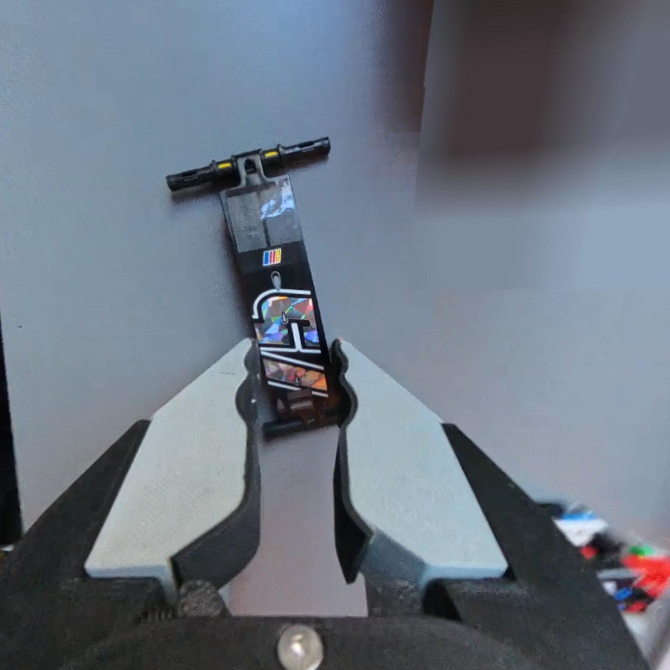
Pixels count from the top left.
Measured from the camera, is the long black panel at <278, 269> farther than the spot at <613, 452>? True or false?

false

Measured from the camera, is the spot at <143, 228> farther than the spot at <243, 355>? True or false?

true

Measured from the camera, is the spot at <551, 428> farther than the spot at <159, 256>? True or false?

true

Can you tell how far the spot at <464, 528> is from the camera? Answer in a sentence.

Relative to the camera, the spot at <464, 528> sits at a depth of 6.8 centimeters.

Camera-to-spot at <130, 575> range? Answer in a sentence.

The spot at <130, 575> has a depth from the camera of 5.5 centimeters.

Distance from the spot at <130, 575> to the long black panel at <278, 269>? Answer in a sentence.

As the crow flies, the long black panel at <278, 269> to the spot at <130, 575> is 10.1 centimeters.

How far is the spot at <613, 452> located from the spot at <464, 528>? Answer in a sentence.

The direct distance between the spot at <613, 452> and the spot at <464, 528> works out to 15.2 centimeters.

